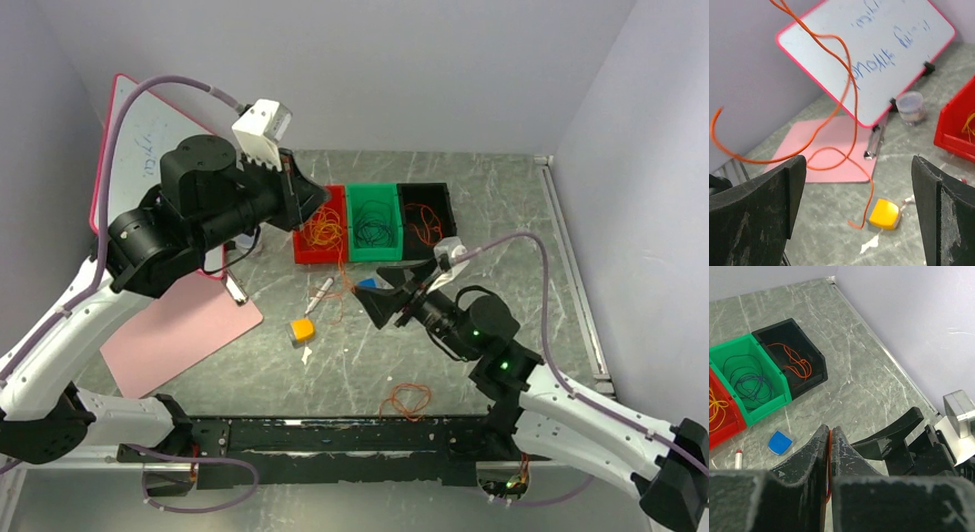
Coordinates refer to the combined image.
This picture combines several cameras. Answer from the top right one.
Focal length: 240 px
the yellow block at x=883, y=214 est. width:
0.046 m
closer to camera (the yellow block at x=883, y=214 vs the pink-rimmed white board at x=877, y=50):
the yellow block
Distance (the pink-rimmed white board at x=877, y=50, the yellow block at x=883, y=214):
0.397 m
